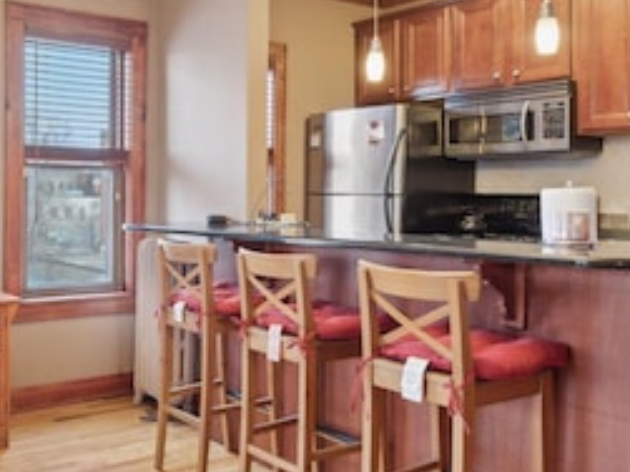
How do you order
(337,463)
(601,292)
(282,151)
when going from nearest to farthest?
(601,292), (337,463), (282,151)

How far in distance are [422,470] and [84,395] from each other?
7.82 feet

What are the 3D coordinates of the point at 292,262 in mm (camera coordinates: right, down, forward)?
(-94, 88, 2527)

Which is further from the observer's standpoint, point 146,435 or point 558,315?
point 146,435

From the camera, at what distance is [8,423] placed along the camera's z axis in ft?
11.1

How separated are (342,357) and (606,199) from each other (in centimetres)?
292

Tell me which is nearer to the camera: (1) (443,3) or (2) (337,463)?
(2) (337,463)

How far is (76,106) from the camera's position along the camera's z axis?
4134 mm

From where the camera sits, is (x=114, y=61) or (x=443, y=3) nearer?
(x=114, y=61)

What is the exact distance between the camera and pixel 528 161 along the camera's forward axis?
17.3 ft

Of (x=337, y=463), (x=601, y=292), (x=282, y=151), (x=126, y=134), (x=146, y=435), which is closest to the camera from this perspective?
(x=601, y=292)

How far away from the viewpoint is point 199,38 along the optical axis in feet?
13.7

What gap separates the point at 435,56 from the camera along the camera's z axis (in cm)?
534

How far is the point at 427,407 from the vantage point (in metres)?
2.72

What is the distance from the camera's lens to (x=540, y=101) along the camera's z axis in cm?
486

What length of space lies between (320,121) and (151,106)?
1.25 metres

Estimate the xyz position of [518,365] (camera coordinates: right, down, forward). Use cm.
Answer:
(52, 35, 225)

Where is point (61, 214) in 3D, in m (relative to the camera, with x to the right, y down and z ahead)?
(-1.48, -0.12, 4.11)

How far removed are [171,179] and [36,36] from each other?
115 centimetres

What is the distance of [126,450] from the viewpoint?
3418 millimetres

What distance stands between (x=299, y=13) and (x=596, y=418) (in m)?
3.65

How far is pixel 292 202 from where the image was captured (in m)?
5.29

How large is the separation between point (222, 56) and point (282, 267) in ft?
6.13
